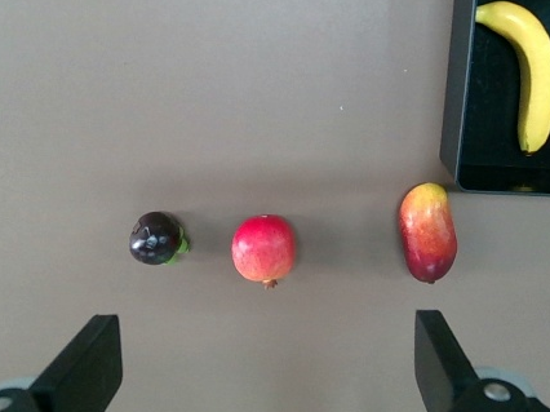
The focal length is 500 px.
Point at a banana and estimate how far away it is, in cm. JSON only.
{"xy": [509, 20], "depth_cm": 56.0}
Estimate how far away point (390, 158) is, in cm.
62.2
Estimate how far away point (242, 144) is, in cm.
61.8
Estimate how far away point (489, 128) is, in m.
0.616
